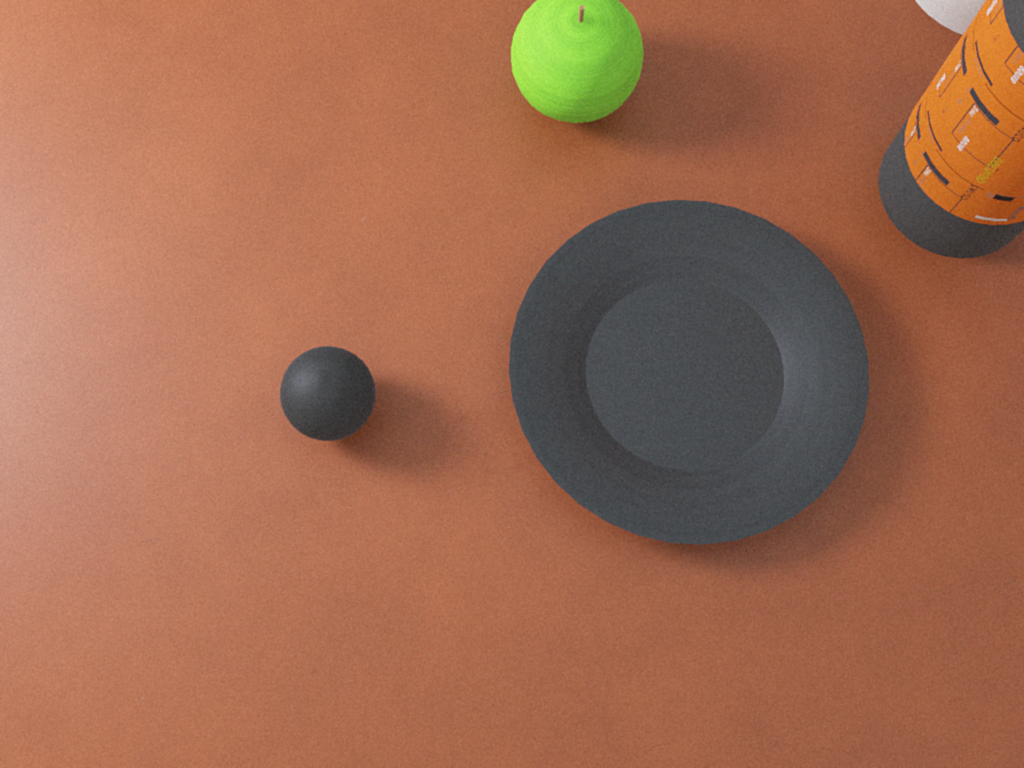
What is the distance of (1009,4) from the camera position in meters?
0.420

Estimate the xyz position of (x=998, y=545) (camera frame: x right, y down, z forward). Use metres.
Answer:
(0.220, 0.073, 0.520)

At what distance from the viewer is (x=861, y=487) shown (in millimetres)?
527

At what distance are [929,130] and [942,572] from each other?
0.196 metres

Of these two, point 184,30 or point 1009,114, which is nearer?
point 1009,114

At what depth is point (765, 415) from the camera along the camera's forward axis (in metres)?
0.532

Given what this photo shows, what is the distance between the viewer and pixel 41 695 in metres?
0.501

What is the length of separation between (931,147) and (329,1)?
12.20 inches

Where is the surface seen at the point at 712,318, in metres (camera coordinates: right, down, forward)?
(0.095, -0.031, 0.545)

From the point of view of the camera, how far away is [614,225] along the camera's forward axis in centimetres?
54.6

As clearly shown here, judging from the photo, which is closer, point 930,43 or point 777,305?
point 777,305

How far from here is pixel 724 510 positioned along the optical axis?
0.511 metres

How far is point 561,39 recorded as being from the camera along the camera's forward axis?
52.7 cm

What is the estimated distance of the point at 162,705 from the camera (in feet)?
1.640

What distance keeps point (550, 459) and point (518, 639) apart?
0.081m

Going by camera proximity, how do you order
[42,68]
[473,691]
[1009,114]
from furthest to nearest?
1. [42,68]
2. [473,691]
3. [1009,114]

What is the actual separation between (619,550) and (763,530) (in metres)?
0.065
